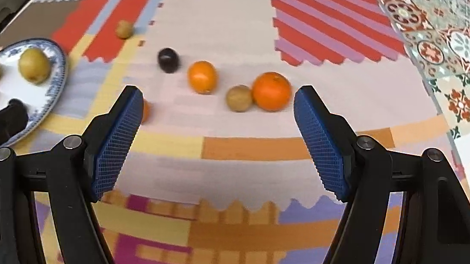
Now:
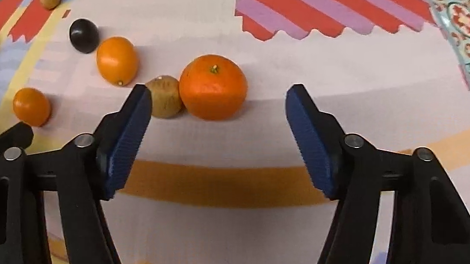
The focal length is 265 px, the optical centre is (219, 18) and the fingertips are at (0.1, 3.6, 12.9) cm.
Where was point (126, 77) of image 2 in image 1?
[212, 88]
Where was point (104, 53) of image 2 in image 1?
[196, 71]
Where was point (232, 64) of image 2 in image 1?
[283, 78]
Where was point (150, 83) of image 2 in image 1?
[231, 90]
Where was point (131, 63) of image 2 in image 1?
[214, 79]
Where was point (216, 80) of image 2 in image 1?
[278, 85]
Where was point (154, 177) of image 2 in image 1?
[237, 147]
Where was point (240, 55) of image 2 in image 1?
[284, 74]
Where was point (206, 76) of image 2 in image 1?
[272, 83]
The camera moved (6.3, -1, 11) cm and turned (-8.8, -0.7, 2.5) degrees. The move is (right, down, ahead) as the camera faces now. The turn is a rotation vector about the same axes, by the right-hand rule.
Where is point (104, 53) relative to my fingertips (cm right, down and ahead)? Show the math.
Match in image 1: (196, 71)
Lens distortion: too large to triangulate
Depth ~ 17.4 cm
Right of the camera ~ -8.1 cm
Down from the camera ~ 2.5 cm
Offset = (right, down, depth) - fingertips = (-8.1, 2.5, 17.4) - (0.1, 3.6, 12.9) = (-8.2, -1.1, 4.5) cm
Between the fingers? no
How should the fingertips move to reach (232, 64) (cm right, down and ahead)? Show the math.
Match in image 1: (283, 78)
Lens distortion: too large to triangulate
Depth ~ 15.4 cm
Right of the camera = (x - centre x) * depth / focal length = (232 - 219) * 15.4 / 265 = 0.8 cm
Down from the camera = (y - centre y) * depth / focal length = (64 - 18) * 15.4 / 265 = 2.7 cm
Offset = (right, down, depth) - fingertips = (0.8, 2.7, 15.4) - (0.1, 3.6, 12.9) = (0.7, -0.9, 2.5) cm
Between the fingers? no
